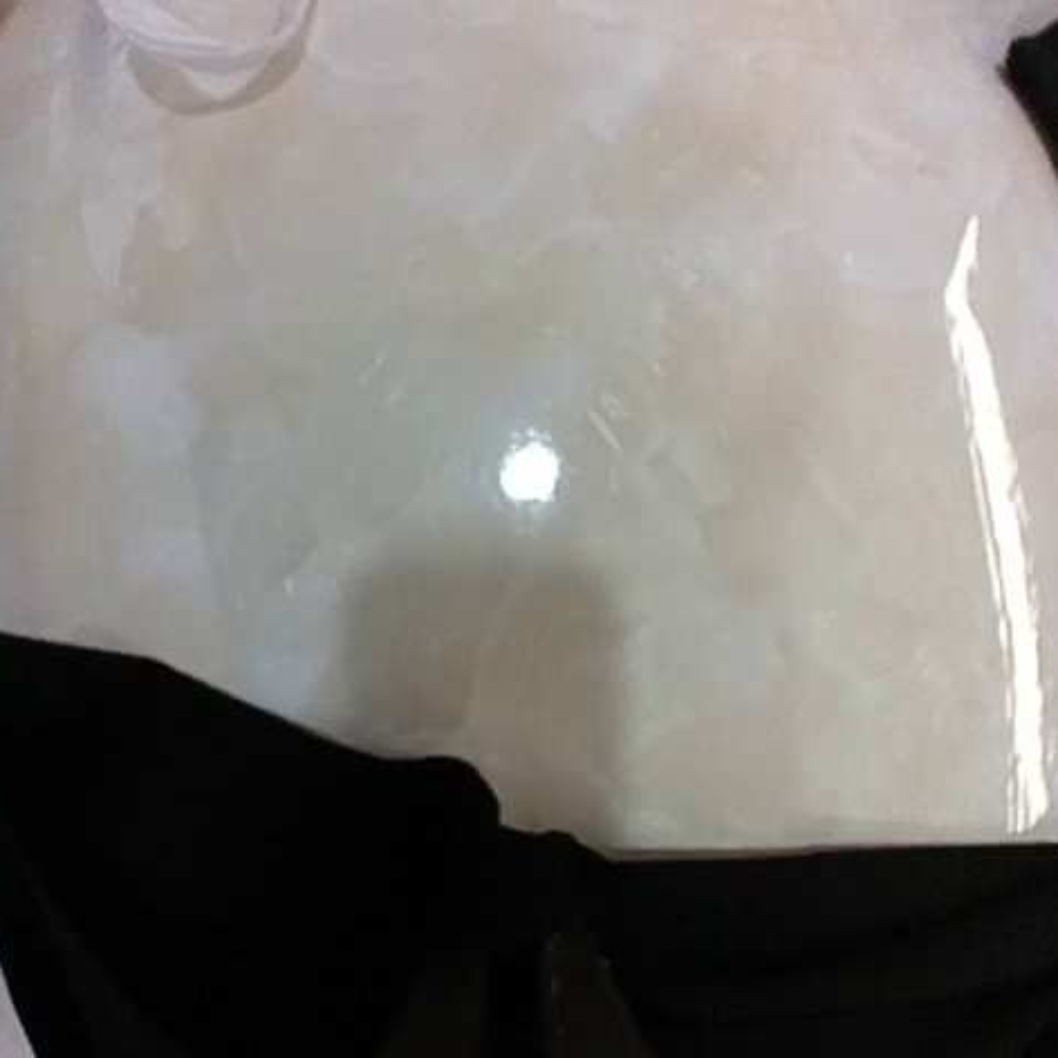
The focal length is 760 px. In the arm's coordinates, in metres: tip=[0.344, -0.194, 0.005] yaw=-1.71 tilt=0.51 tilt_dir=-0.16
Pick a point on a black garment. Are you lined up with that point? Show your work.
Black garment: at (229, 895)
Going straight down, the gripper lands at: (512, 907)
Offset right in the image: about -0.040 m
Offset up in the image: about 0.000 m
Image right, in the arm's axes = (cos(yaw), sin(yaw)) = (cos(-1.71), sin(-1.71)) = (-0.139, -0.990)
Image up, in the arm's axes = (-sin(yaw), cos(yaw)) = (0.990, -0.139)
Move = offset right * image right + offset up * image up = -0.040 * (-0.139, -0.990) + 0.000 * (0.990, -0.139) = (0.006, 0.040) m
New position = tip + move = (0.344, -0.194) + (0.006, 0.040) = (0.350, -0.154) m
Length of the move = sqrt(0.006^2 + 0.040^2) = 0.040 m
Lined up (within 0.02 m)? 0.040 >= 0.02, so no
